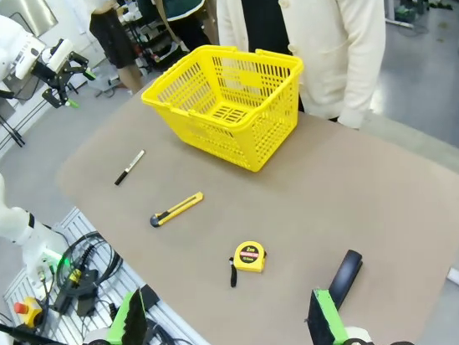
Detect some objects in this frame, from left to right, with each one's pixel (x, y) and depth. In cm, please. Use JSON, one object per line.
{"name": "yellow utility knife", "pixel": [156, 220], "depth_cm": 72.2}
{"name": "yellow plastic basket", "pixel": [235, 106], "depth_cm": 87.7}
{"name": "yellow tape measure", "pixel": [249, 255], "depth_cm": 58.2}
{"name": "black handheld object", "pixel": [352, 262], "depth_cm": 47.6}

